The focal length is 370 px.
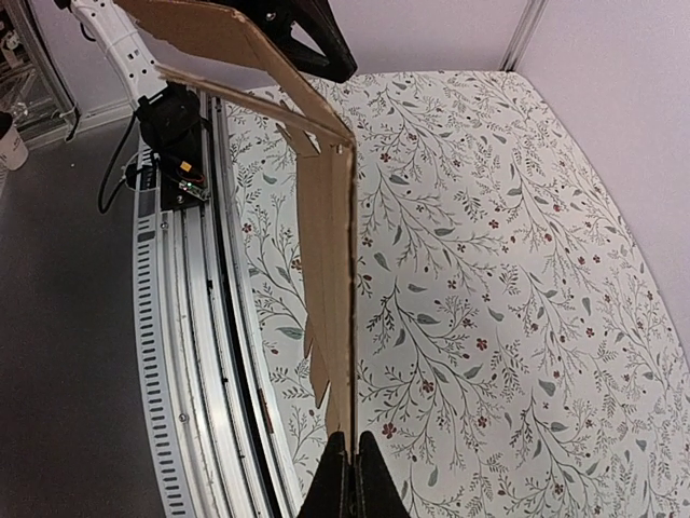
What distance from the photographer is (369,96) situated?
0.663m

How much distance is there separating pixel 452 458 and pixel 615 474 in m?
0.284

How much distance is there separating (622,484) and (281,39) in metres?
0.697

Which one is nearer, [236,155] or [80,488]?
[80,488]

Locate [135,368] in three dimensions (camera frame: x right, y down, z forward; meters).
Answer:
(-0.273, 0.144, 0.406)

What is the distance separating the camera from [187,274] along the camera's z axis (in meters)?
0.470

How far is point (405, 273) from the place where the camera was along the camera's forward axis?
0.502 m

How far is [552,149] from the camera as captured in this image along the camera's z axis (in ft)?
2.151

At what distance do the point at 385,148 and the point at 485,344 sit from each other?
354 millimetres

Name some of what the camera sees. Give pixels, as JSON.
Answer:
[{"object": "sheet", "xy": [329, 248]}]

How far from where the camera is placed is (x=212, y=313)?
1.491ft

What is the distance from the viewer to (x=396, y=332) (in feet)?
1.518

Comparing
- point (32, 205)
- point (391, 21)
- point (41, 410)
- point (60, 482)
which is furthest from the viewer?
point (391, 21)

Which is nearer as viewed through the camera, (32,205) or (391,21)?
(32,205)

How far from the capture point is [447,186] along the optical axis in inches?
22.74

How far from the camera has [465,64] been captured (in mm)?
791

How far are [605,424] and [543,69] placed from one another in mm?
754

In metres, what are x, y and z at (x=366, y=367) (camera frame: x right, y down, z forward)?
(0.024, 0.137, 0.440)
